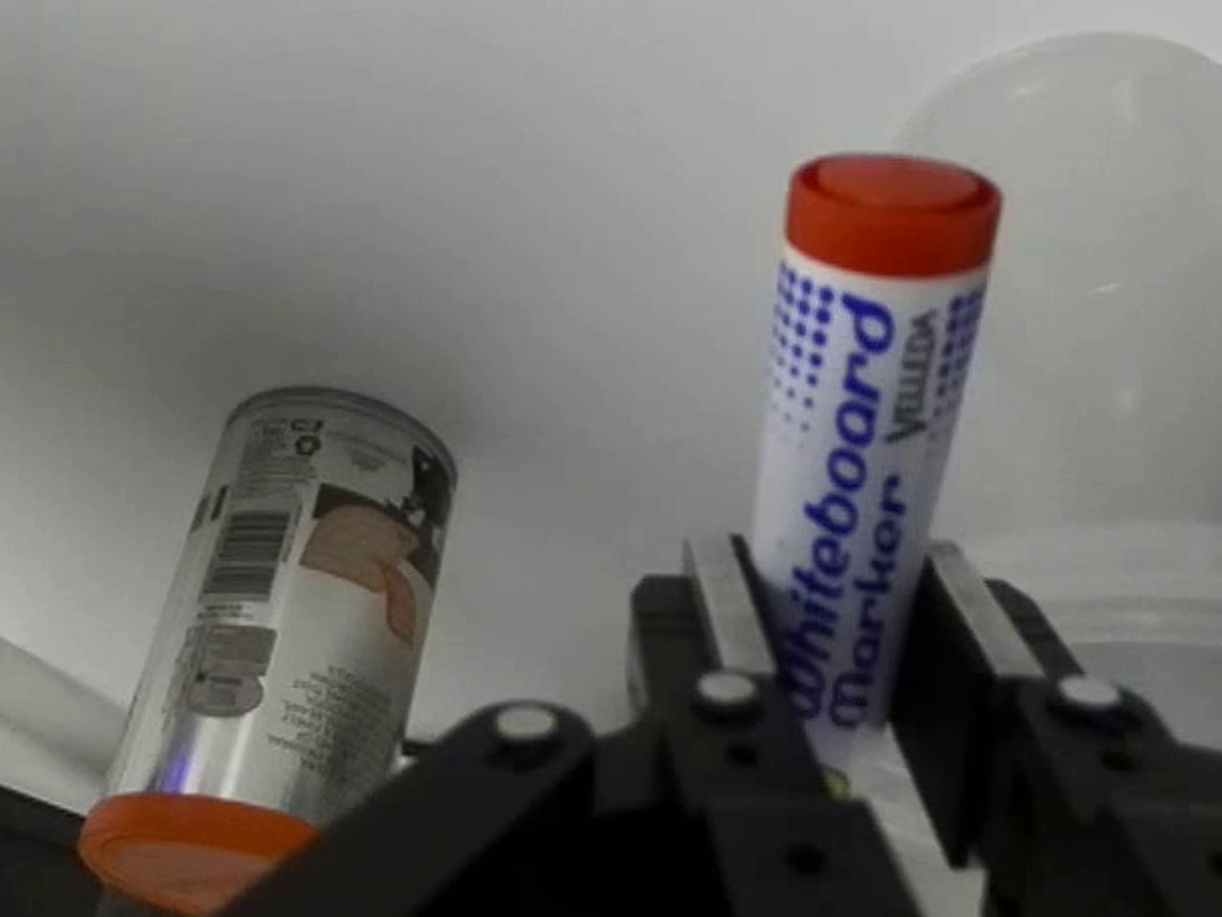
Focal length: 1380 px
What is the distance between the camera and the orange lid located at (893, 212), in inches? Format: JSON Answer: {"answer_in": 5.0}
Determine whether the orange lid located at (893, 212) is narrower than 1.7in. Format: JSON Answer: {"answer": true}
